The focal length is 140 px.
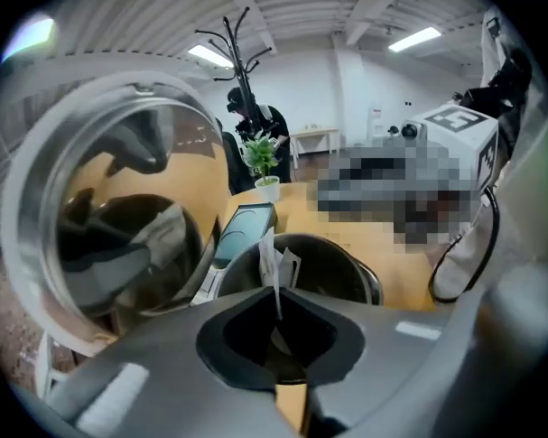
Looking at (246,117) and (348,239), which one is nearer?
(348,239)

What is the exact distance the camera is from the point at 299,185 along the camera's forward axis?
2.384 feet

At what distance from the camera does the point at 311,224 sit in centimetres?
47.7

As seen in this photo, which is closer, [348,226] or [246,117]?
[348,226]

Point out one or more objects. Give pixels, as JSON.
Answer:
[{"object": "white tea bag", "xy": [274, 265]}]

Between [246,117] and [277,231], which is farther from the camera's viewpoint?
[246,117]

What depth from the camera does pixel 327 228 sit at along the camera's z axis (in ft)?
1.474

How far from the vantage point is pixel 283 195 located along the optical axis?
2.200 feet

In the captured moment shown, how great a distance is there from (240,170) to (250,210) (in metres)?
0.631

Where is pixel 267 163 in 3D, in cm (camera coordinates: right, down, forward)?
(-2.5, -21.9, 51.8)

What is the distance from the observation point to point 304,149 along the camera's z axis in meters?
3.126

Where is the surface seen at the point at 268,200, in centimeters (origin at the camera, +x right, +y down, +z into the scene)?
(-2.4, -8.2, 61.0)

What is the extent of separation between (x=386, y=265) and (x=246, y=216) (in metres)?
0.456

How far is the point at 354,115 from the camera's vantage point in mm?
2423

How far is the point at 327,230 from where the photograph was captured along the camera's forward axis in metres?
0.440

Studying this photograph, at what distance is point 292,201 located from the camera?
611 mm

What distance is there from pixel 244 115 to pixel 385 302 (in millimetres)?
966

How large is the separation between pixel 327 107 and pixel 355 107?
2.142ft
